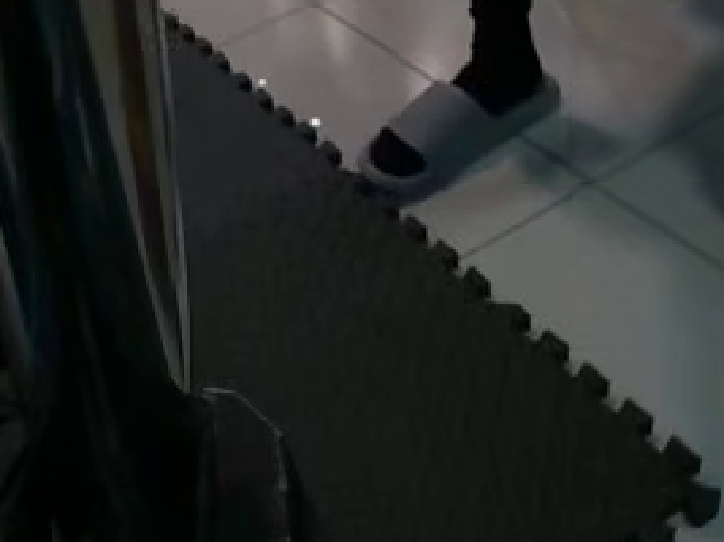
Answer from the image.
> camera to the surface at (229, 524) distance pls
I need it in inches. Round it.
3in
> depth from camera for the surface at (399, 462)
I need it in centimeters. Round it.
96cm
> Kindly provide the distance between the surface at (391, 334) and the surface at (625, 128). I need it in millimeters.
407mm
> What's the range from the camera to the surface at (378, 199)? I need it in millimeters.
1220mm
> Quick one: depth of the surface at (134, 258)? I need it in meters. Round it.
0.08m
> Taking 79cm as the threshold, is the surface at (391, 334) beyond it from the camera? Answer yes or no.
Yes
